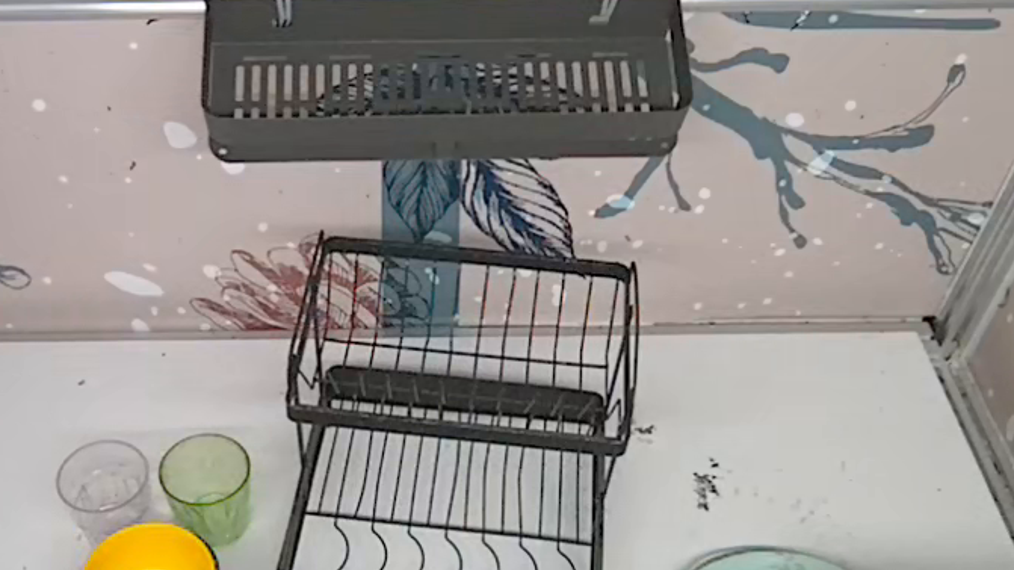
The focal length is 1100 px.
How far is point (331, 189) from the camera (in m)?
1.14
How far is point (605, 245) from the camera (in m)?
1.20
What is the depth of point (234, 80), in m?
0.96
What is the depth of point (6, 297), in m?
1.24
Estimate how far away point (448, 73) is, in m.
1.07
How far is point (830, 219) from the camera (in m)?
1.16
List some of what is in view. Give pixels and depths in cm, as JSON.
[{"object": "green glass tumbler", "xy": [206, 480], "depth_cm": 105.8}, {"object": "clear glass tumbler", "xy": [102, 484], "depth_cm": 106.8}]
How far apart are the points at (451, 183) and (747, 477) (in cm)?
42.5
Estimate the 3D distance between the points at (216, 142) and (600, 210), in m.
0.45
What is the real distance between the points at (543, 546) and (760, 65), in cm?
49.8
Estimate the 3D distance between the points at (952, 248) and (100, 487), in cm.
94.2
